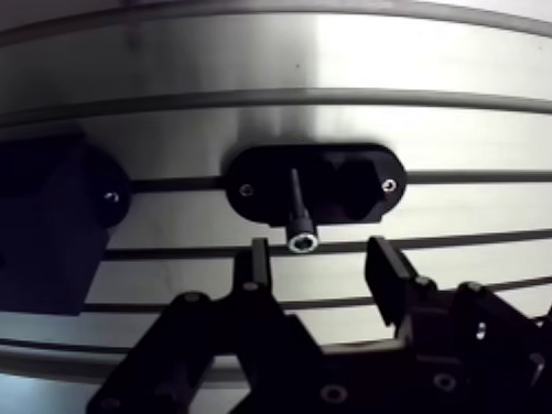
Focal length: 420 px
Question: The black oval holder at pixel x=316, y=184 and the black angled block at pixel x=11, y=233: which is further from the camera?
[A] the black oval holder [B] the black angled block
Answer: A

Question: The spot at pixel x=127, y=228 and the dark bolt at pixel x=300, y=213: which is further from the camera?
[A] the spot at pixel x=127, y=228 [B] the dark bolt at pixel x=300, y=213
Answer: A

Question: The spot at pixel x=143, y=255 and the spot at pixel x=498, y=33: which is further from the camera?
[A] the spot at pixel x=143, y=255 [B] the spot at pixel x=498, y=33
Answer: A

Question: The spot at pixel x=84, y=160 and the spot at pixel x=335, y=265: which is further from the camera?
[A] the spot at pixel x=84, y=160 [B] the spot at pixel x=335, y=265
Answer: B

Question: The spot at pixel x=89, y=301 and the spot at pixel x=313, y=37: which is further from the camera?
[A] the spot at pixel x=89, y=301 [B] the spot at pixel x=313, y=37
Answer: A

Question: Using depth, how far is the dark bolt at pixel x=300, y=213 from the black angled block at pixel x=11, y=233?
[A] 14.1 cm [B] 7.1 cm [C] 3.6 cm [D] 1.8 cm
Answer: A

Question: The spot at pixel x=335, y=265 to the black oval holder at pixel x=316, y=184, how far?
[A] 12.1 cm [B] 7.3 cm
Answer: B

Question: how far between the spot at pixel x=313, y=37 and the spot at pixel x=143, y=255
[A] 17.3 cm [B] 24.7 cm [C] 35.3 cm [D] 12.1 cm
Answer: A

